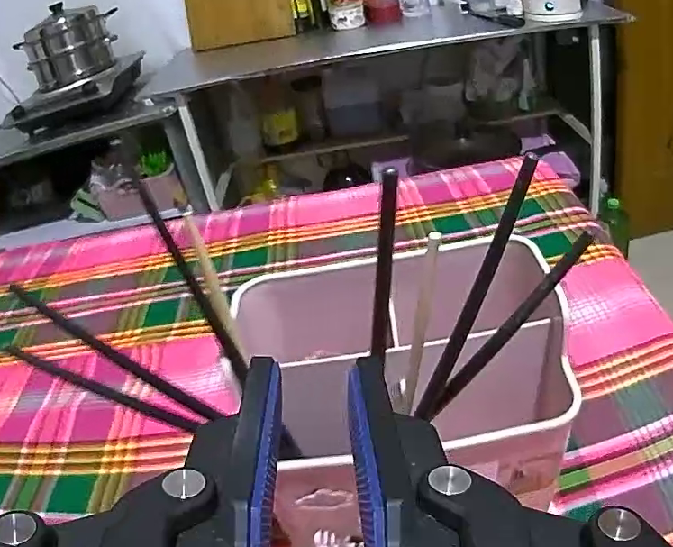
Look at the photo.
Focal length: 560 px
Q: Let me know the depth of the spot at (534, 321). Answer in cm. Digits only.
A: 24.3
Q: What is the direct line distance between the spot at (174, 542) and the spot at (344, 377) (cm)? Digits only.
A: 18.7
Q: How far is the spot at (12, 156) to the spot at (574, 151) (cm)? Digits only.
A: 151.2
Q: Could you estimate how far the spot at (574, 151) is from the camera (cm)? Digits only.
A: 142.7
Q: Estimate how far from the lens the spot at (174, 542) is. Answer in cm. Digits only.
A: 7.0
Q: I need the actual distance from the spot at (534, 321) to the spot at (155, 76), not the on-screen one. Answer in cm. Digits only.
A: 134.7
